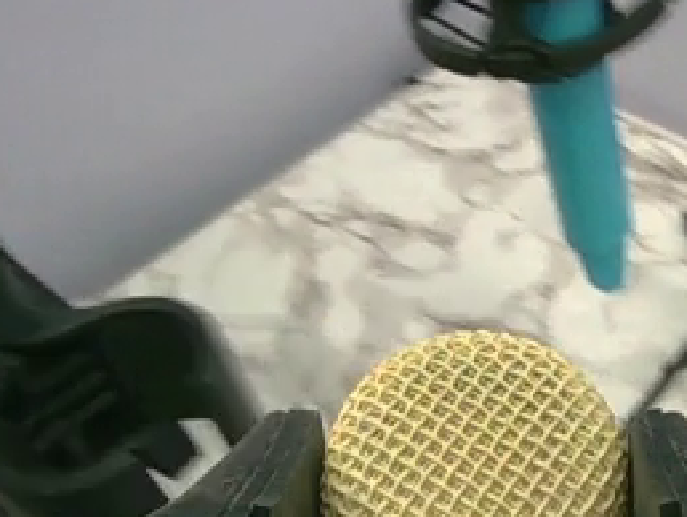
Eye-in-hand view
Query: If you measured straight from the spot at [525, 150] to the spot at [262, 265] with a ruler, what would you get?
Result: 20.5 cm
Query: Tell me how far into the scene the spot at [262, 265] sits, measured from the camera.
Result: 74.9 cm
Query: For the log: distance between the spot at [262, 430] and the spot at [416, 97]?
Result: 72.3 cm
Query: How far away from the viewer does the spot at [315, 110] sit?
Result: 87.3 cm
